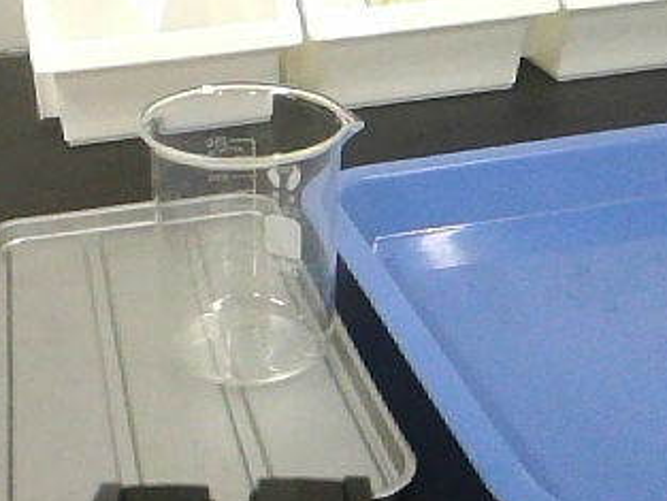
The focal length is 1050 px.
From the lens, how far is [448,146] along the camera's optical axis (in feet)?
2.016

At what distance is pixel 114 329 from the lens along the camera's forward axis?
1.423ft

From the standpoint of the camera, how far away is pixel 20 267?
0.480 metres

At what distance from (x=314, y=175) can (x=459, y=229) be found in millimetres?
162

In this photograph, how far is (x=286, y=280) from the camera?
383 millimetres

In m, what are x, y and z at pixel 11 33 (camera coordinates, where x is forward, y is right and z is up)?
(0.774, -0.242, 0.164)

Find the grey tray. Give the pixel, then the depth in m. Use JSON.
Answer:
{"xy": [54, 384], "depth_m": 0.398}

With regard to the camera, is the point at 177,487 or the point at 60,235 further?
the point at 60,235

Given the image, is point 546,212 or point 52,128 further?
point 52,128

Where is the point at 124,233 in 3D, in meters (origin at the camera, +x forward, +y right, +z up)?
(0.512, -0.104, 0.009)

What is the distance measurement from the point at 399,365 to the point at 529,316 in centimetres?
6.6

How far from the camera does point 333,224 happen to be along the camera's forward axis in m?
0.395

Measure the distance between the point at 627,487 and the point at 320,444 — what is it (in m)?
0.102

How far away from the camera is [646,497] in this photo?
1.149ft

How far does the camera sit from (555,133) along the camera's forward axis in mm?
628

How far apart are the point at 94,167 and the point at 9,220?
7.2cm

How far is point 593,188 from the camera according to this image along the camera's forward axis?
52.7 centimetres

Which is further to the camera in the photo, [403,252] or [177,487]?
[403,252]
